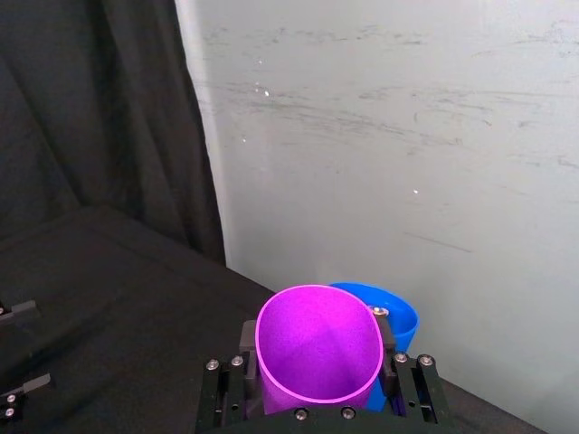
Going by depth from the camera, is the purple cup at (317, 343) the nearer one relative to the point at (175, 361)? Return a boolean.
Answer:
true
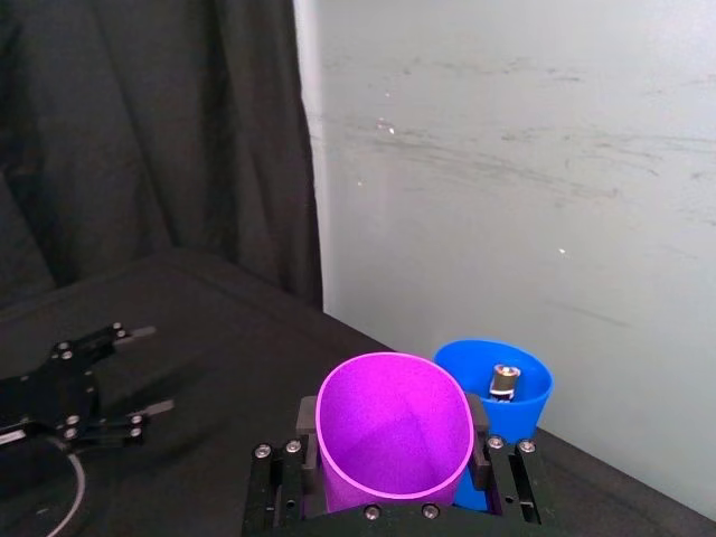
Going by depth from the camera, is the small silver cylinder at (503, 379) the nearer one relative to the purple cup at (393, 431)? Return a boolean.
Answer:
false
